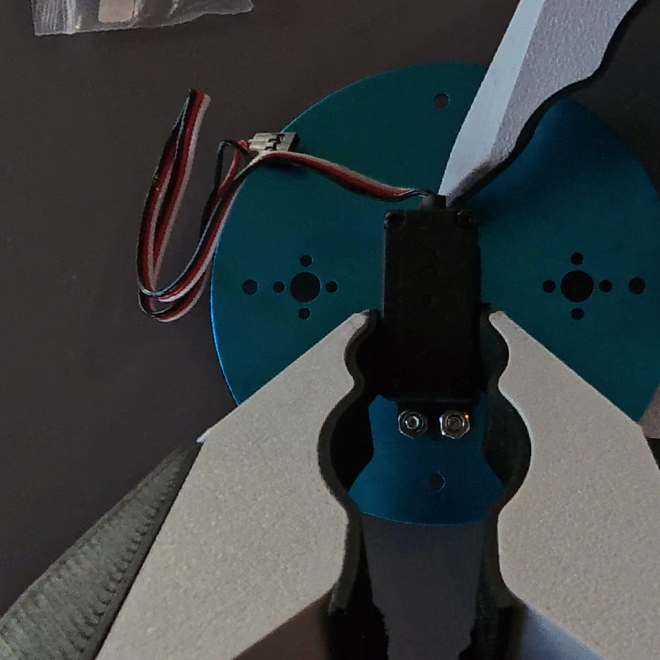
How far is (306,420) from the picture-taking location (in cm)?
10.0

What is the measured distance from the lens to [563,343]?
5.88 inches

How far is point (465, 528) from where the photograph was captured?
16.0 centimetres

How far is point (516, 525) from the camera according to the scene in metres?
0.076

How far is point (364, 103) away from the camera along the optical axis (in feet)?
0.559

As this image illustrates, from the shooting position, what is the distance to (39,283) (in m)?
0.195

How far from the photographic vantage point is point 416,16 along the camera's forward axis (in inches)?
7.43

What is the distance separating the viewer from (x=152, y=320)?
7.36 inches

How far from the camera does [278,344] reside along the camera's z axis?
0.551 ft
